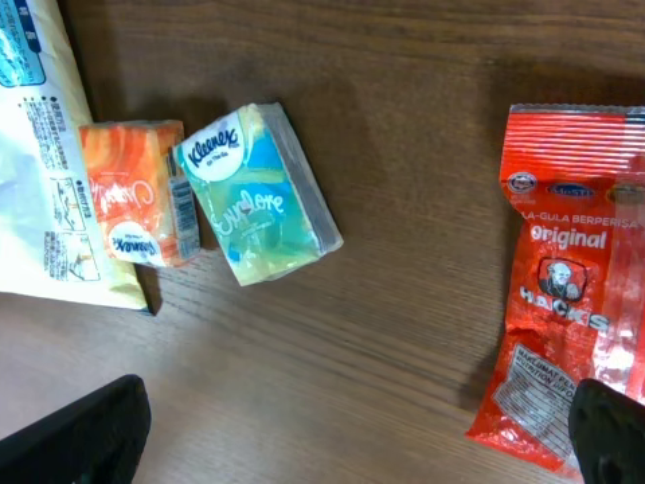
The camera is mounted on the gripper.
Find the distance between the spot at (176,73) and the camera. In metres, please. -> 0.231
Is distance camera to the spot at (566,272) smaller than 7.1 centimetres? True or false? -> false
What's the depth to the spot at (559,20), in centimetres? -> 14.9
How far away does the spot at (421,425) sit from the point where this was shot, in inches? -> 9.2
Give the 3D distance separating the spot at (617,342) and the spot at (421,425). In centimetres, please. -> 12.5
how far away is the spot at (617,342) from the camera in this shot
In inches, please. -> 5.5
